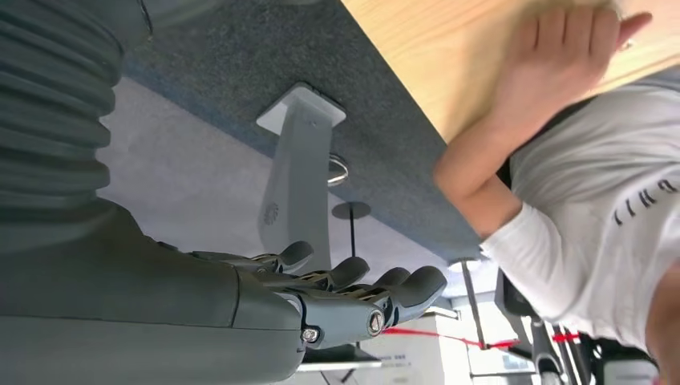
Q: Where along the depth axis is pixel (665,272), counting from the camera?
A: Maybe 56.3 centimeters.
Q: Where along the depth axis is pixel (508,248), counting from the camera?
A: Maybe 58.6 centimeters.
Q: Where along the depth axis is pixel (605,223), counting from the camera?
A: Maybe 59.7 centimeters.
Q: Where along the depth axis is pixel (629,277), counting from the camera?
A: Maybe 58.1 centimeters.
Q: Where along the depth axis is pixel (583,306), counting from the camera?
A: Maybe 58.3 centimeters.
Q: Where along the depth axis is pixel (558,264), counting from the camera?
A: Maybe 59.2 centimeters.
